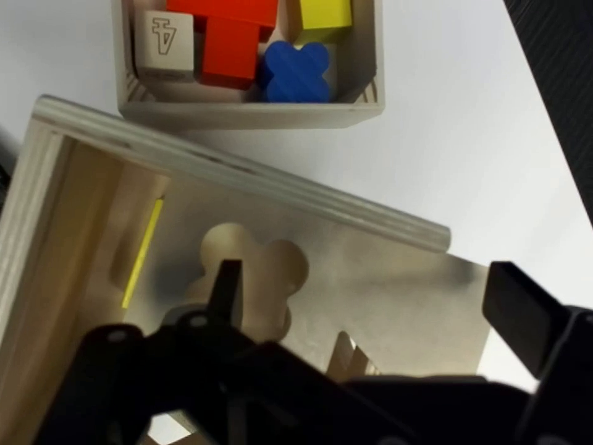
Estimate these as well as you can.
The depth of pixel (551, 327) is 12.6cm.
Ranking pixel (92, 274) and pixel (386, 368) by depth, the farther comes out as pixel (92, 274).
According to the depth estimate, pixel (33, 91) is 24.9cm from the camera.
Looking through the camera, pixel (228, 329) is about 11.1cm away.
